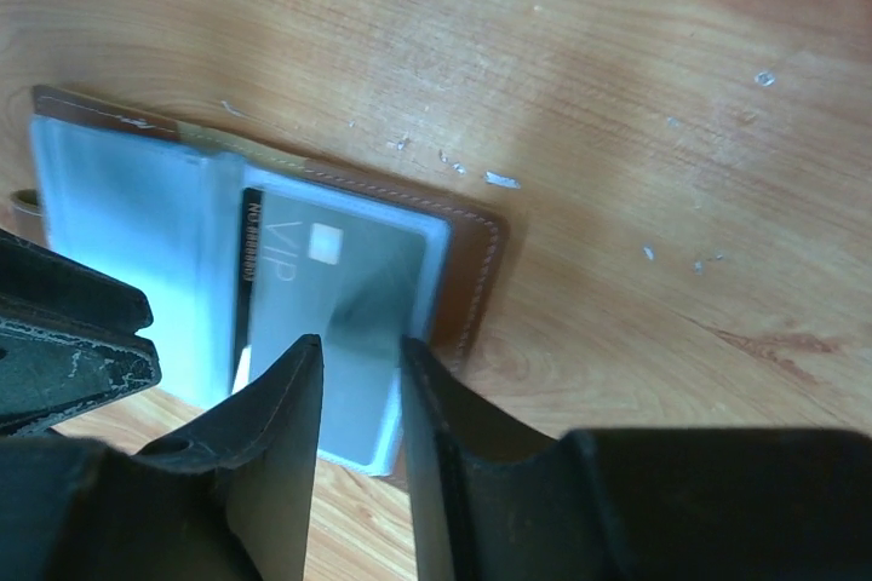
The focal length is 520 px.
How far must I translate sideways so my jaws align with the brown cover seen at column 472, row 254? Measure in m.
Something like 0.035 metres right.
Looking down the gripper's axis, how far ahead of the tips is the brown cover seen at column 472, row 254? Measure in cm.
1.3 centimetres ahead.
